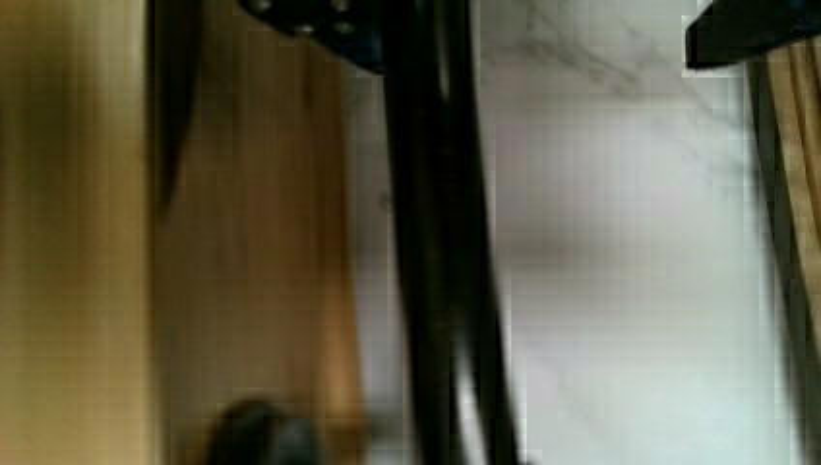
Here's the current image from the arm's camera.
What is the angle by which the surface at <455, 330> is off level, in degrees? ~10 degrees
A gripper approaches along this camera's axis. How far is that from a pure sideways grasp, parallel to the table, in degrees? ~75 degrees
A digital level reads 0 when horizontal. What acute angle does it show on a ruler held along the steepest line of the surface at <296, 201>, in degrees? ~90 degrees
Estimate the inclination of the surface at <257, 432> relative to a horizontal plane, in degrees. ~70 degrees
